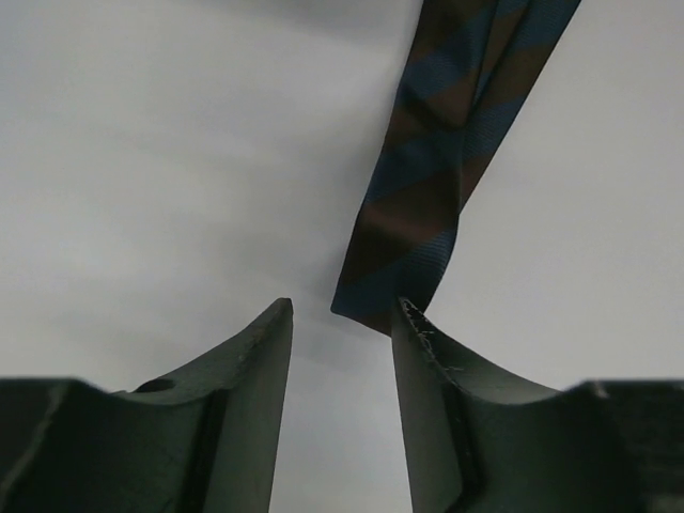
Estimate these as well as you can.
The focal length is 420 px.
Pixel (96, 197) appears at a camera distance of 0.227 m.
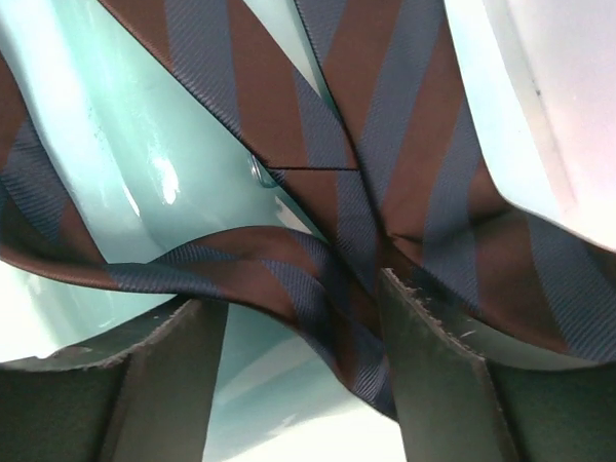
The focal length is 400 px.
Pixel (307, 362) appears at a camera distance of 0.161 m.
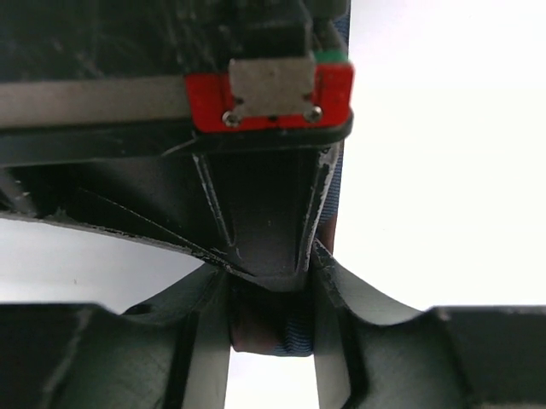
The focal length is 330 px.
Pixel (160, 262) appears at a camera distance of 0.157 m.
